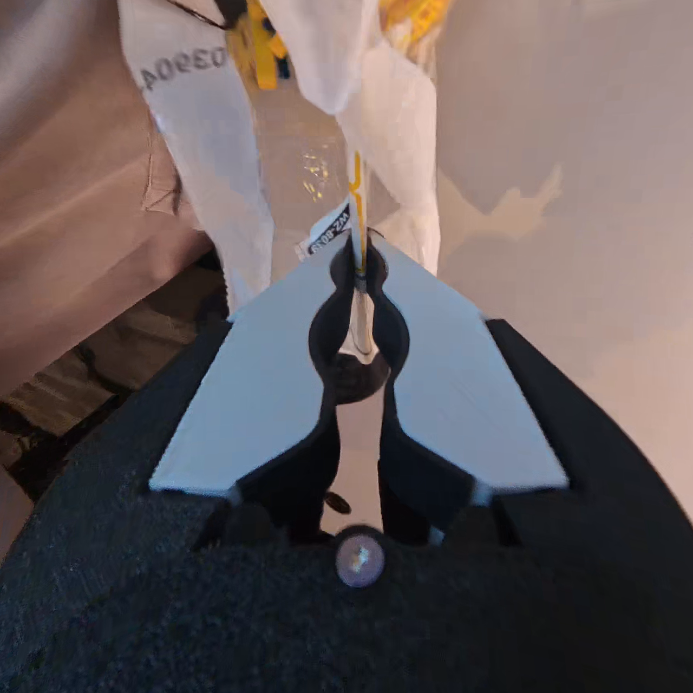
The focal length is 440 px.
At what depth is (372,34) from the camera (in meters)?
0.10

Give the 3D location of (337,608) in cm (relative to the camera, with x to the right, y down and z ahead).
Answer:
(-0.1, 2.8, 5.3)

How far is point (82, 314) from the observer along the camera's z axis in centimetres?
34.0

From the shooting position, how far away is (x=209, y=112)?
0.382 feet

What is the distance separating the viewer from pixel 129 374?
292.6 cm

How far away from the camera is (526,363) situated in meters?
0.09

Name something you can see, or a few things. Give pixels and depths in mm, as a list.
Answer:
- bag [295, 28]: 100 mm

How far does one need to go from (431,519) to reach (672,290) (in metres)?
0.19

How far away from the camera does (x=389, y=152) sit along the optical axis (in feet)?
0.39

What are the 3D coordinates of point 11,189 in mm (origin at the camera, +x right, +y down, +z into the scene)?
(-192, -93, 247)

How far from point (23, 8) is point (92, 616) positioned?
12.39 inches

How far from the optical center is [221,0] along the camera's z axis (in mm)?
73

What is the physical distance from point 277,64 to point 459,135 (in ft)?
0.30

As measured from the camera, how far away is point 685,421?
9.46 inches
